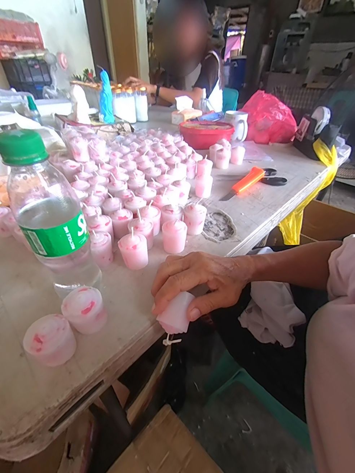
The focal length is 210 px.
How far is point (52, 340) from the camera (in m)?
0.194
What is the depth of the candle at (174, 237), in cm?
33.3
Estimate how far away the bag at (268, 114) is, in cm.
83.3
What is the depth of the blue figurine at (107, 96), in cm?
74.5
